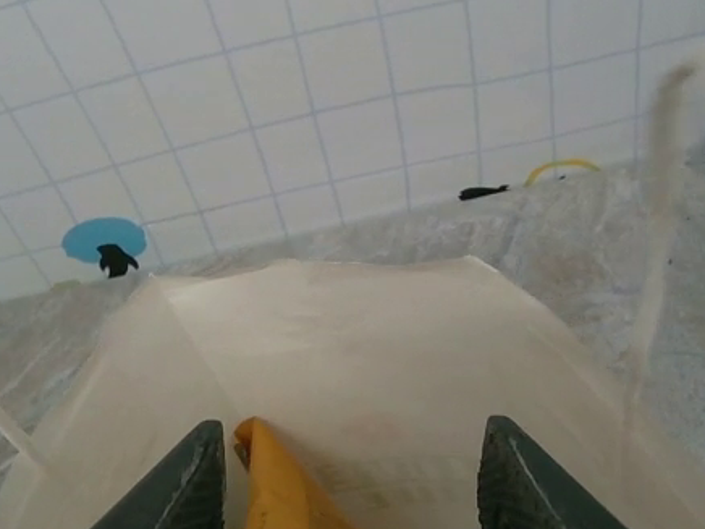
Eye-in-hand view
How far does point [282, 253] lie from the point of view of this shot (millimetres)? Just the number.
625
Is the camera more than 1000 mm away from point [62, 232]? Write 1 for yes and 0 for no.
0
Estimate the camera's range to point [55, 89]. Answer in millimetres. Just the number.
541
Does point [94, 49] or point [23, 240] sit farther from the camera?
point [23, 240]
